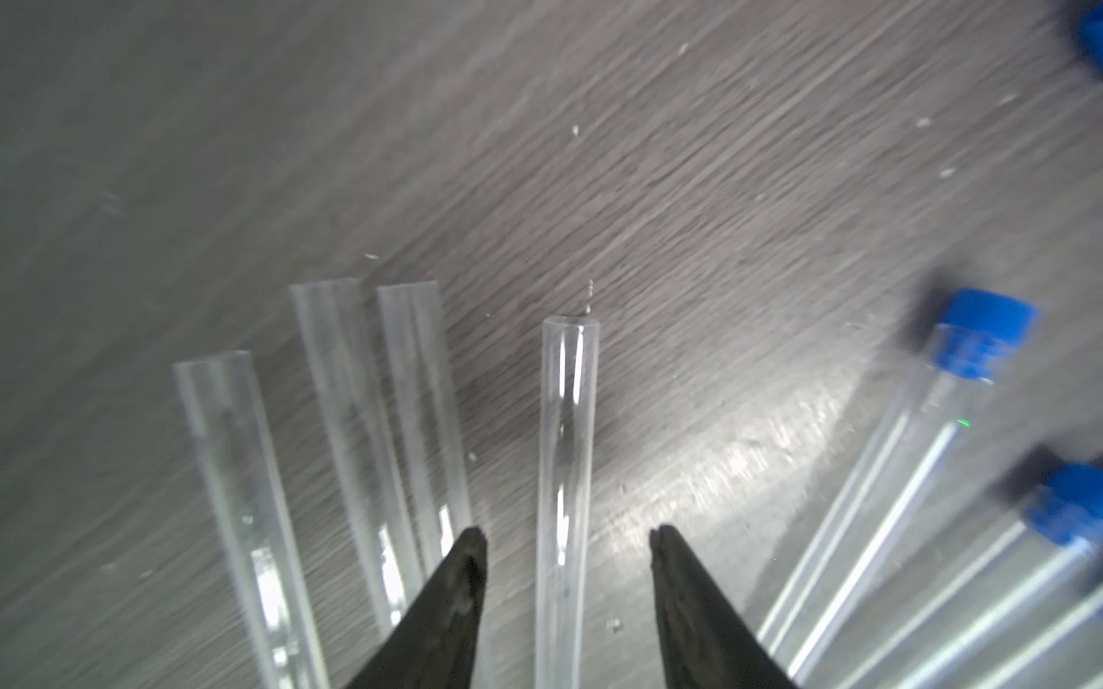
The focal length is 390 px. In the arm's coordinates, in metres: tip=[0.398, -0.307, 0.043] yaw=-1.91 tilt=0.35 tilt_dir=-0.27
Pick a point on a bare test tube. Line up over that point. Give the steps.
Bare test tube: at (327, 302)
Spot straight below the gripper: (557, 499)
Offset right in the image ~ -0.068 m
Offset up in the image ~ 0.058 m
Image right, in the arm's axes = (cos(yaw), sin(yaw)) = (cos(-1.91), sin(-1.91)) = (-0.333, -0.943)
Image up, in the arm's axes = (-sin(yaw), cos(yaw)) = (0.943, -0.333)
Move = offset right * image right + offset up * image up = -0.068 * (-0.333, -0.943) + 0.058 * (0.943, -0.333) = (0.077, 0.045) m
Target = tip + move = (0.398, -0.307) + (0.077, 0.045) = (0.475, -0.262) m
Length of the move = sqrt(0.077**2 + 0.045**2) = 0.089 m
Already lined up (within 0.02 m)? 0.089 >= 0.02, so no
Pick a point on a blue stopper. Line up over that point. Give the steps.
Blue stopper: at (986, 324)
Spot straight below the gripper: (557, 499)
Offset right in the image ~ 0.109 m
Offset up in the image ~ 0.052 m
Image right, in the arm's axes = (cos(yaw), sin(yaw)) = (cos(-1.91), sin(-1.91)) = (-0.333, -0.943)
Image up, in the arm's axes = (-sin(yaw), cos(yaw)) = (0.943, -0.333)
Move = offset right * image right + offset up * image up = 0.109 * (-0.333, -0.943) + 0.052 * (0.943, -0.333) = (0.013, -0.120) m
Target = tip + move = (0.398, -0.307) + (0.013, -0.120) = (0.411, -0.427) m
Length of the move = sqrt(0.013**2 + (-0.120)**2) = 0.121 m
Already lined up (within 0.02 m)? 0.121 >= 0.02, so no
